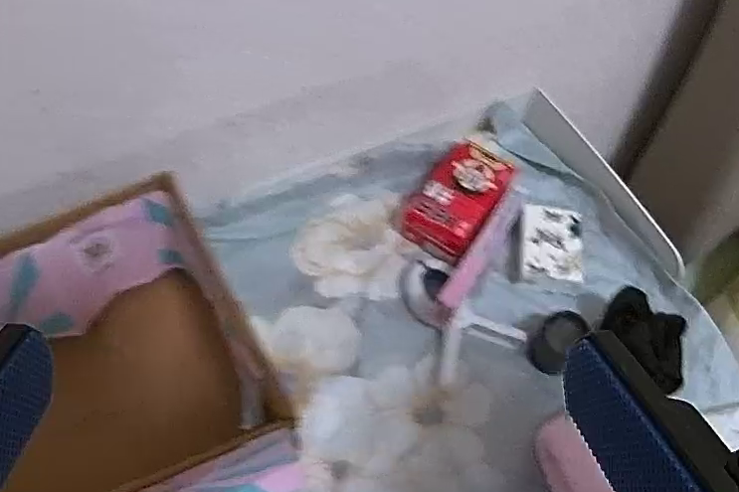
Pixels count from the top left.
From the viewpoint of this photo, the brown cardboard box near (152, 392) is 37.2cm away.
The real width of the red carton near (446, 212) is roughly 5.3cm.
